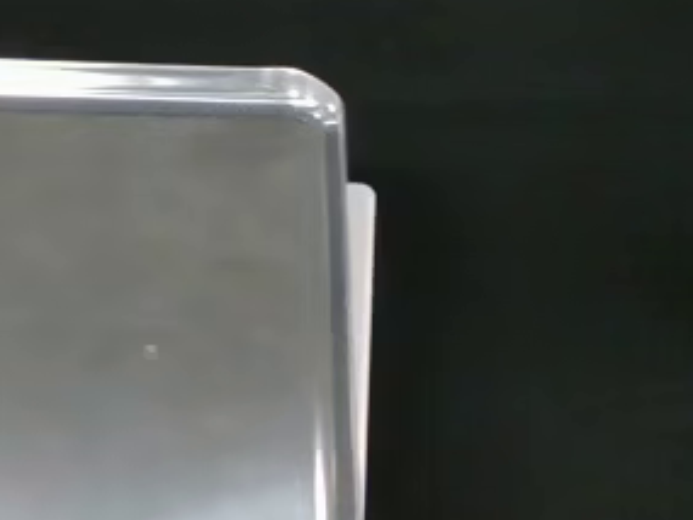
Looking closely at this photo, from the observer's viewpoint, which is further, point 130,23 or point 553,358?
point 130,23

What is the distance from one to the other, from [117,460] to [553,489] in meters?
0.14

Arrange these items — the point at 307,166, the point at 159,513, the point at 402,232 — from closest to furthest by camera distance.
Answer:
the point at 159,513, the point at 307,166, the point at 402,232

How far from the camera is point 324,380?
32.6cm

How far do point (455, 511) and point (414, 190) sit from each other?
123 mm

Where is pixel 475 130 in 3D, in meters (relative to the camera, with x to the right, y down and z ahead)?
(0.042, -0.043, 0.495)

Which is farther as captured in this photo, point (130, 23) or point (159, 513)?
point (130, 23)

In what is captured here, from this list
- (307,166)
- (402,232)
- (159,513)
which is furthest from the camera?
(402,232)

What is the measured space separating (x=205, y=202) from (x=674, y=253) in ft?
0.54

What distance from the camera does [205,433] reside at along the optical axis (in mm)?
314

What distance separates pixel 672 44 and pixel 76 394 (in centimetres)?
29.3

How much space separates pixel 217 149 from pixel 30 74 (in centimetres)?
5.7

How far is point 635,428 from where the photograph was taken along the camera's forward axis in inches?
16.12

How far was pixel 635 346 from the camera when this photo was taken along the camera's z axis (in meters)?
0.43

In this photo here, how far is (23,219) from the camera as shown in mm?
357

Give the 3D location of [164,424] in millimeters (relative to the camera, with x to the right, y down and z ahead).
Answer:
(-39, 35, 315)

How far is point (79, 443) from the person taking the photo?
310 millimetres

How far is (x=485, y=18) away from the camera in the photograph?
53.8 cm

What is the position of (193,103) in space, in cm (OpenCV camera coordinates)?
(-4.0, -4.1, 39.1)

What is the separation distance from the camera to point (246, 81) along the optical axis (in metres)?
0.40

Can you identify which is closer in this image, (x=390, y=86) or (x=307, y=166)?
(x=307, y=166)

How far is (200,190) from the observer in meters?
0.37
